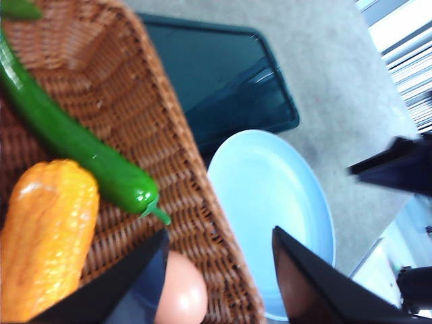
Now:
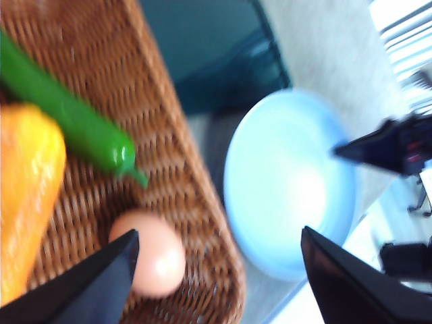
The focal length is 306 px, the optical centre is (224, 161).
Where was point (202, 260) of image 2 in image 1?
[223, 295]
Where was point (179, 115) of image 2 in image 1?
[196, 155]
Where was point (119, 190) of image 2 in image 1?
[143, 229]
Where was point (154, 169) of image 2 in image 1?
[175, 206]
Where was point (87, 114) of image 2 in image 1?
[114, 159]
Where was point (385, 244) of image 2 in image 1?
[402, 268]
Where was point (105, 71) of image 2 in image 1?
[128, 116]
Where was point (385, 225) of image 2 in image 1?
[404, 248]
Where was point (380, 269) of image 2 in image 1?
[398, 294]
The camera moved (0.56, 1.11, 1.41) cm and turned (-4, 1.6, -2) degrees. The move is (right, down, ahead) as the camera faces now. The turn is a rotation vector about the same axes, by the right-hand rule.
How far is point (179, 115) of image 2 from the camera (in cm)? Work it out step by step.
Match in image 1: (196, 155)
Lens distortion: small
With the camera's turn undone = (196, 155) rotated by (4, -1.6, 2) degrees = (188, 132)
Shift in y = 132 - 115 = 17 px
Pixels from centre = 132 - 161 = -29 px
Depth = (focal length * move down - pixels from centre * move ahead) / shift = (306 * 1.11 - (-29) * 1.41) / 17 = (339.66 - (-40.89)) / 17 = 380.55 / 17 = 22.4 cm
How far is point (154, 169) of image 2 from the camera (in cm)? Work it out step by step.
Match in image 1: (175, 206)
Lens distortion: small
With the camera's turn undone = (175, 206) rotated by (4, -1.6, 2) degrees = (165, 183)
Shift in y = 183 - 169 = 14 px
Pixels from centre = 183 - 161 = 22 px
Depth = (focal length * move down - pixels from centre * move ahead) / shift = (306 * 1.11 - 22 * 1.41) / 14 = (339.66 - 31.02) / 14 = 308.64 / 14 = 22.0 cm
